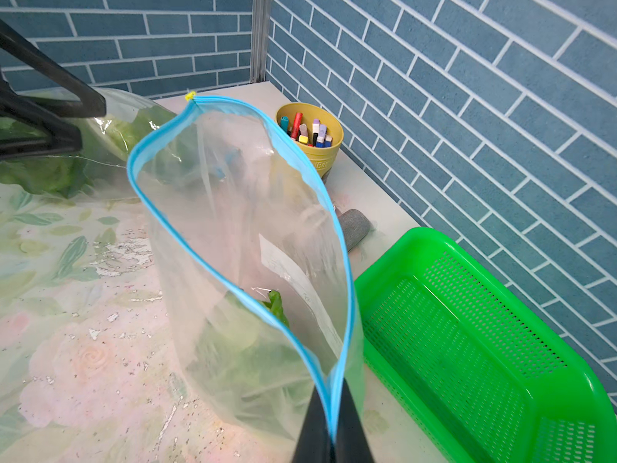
### Say which is more distant from the camera: the point at (518, 41) or the point at (438, 181).
the point at (438, 181)

### Say which is more distant from the camera: the point at (17, 116) or the point at (102, 301).
the point at (102, 301)

### Say which is more distant from the camera: the point at (91, 225) or the point at (171, 409).
the point at (91, 225)

